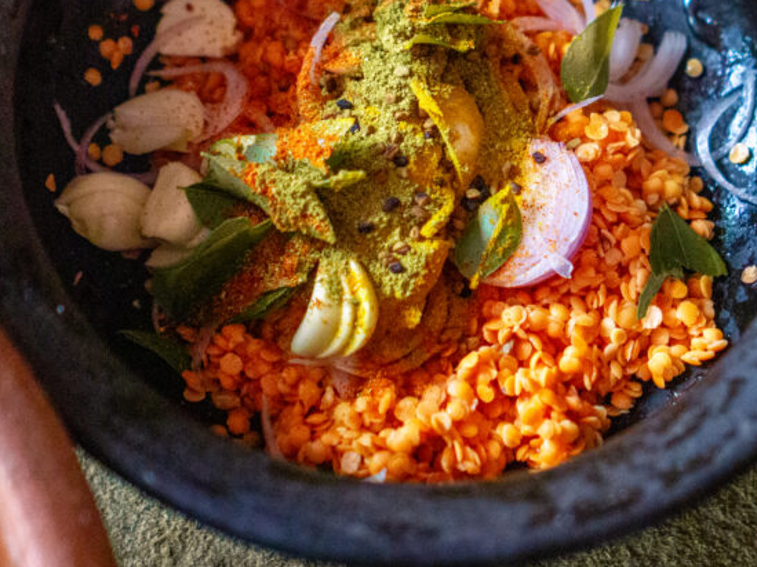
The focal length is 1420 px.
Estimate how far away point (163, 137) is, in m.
0.327
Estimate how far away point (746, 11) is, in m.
0.335
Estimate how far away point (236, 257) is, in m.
0.307
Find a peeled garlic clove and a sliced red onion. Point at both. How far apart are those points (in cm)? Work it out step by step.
Peeled garlic clove: pixel (105, 210), depth ≈ 31.3 cm
Sliced red onion: pixel (548, 215), depth ≈ 31.1 cm
Difference across the image ≈ 9.7 cm
Depth difference = 31.3 - 31.1 = 0.2 cm
Distance = √(difference across the image² + depth difference²) = √(9.7² + 0.2²) = 9.7 cm
